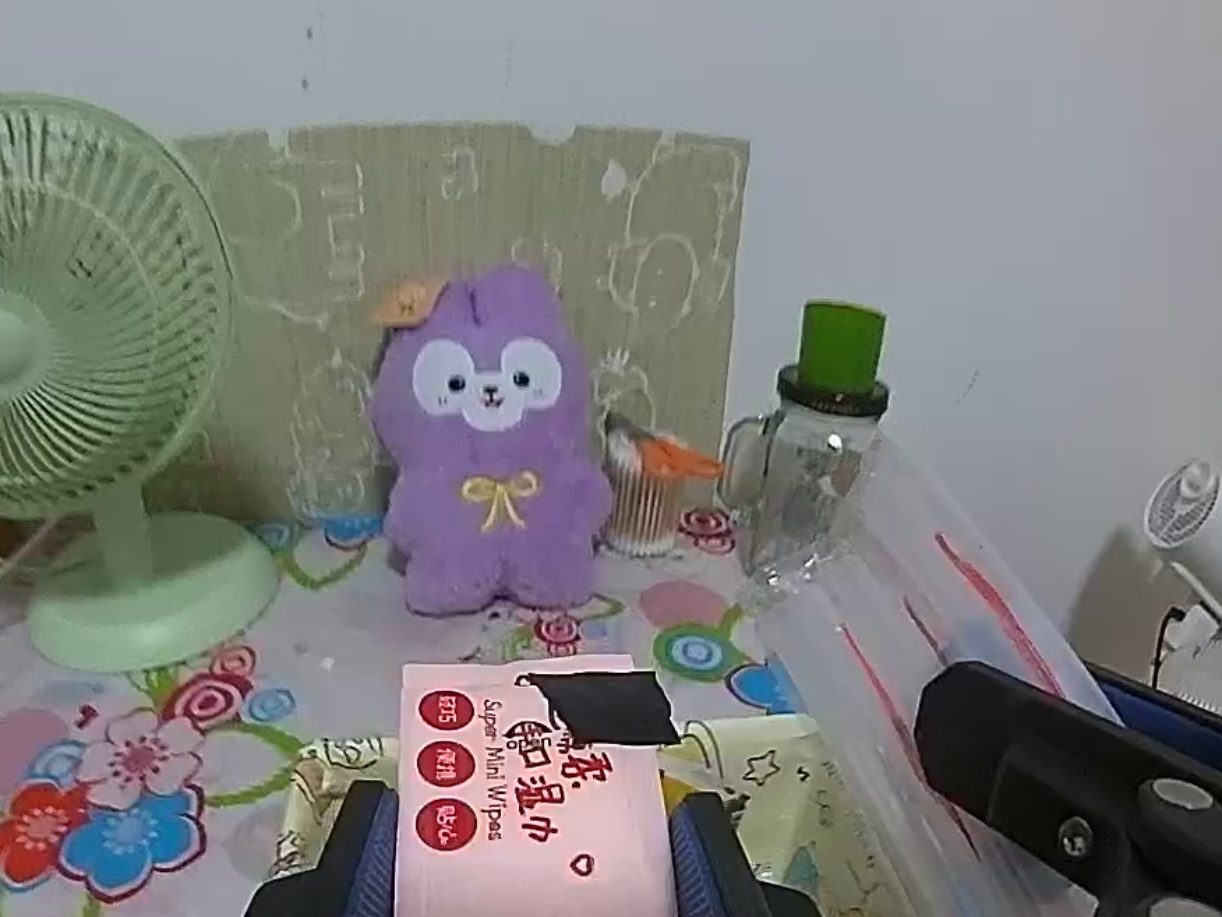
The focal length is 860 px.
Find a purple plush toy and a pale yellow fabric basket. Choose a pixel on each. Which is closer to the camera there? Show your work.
Purple plush toy: pixel (500, 501), depth ≈ 49.7 cm
Pale yellow fabric basket: pixel (801, 829), depth ≈ 30.6 cm
Compare the depths: 30.6 < 49.7
Closer: pale yellow fabric basket
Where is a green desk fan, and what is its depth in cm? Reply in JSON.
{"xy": [27, 275], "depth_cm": 31.1}
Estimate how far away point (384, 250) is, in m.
0.541
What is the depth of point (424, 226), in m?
0.536
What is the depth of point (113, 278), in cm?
33.1
